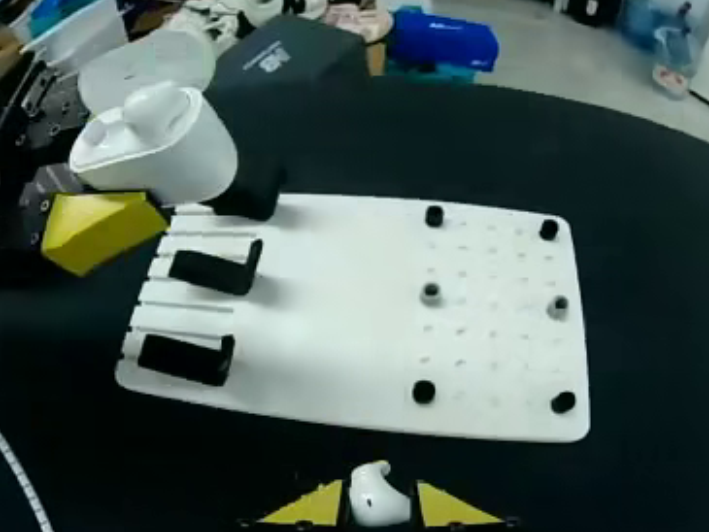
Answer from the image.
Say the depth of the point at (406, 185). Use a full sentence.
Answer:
The point at (406, 185) lies at roughly 307 mm from the camera.
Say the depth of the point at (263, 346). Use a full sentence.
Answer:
The point at (263, 346) lies at roughly 237 mm from the camera.
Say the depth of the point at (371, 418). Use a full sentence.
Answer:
The point at (371, 418) lies at roughly 209 mm from the camera.
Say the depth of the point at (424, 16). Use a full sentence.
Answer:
The point at (424, 16) lies at roughly 1191 mm from the camera.
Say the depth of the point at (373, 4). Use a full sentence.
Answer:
The point at (373, 4) lies at roughly 1148 mm from the camera.
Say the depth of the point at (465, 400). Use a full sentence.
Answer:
The point at (465, 400) lies at roughly 209 mm from the camera.
